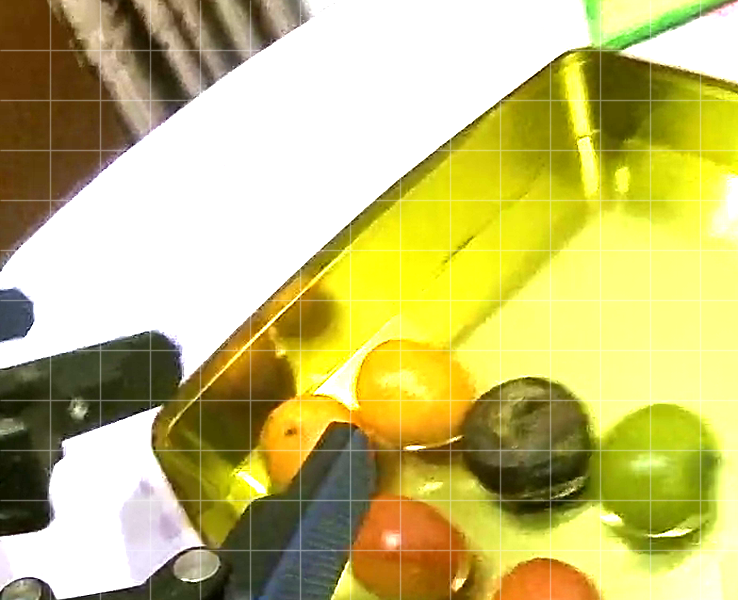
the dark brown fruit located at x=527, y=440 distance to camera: 0.182 meters.
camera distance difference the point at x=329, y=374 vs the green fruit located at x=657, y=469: 0.104 meters.
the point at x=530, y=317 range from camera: 0.236 meters.
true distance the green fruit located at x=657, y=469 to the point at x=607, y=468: 0.016 meters.
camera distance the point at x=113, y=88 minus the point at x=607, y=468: 0.926 meters.
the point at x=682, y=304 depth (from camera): 0.211 meters.
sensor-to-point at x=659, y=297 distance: 0.218 meters.
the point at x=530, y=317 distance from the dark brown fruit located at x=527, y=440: 0.066 meters.
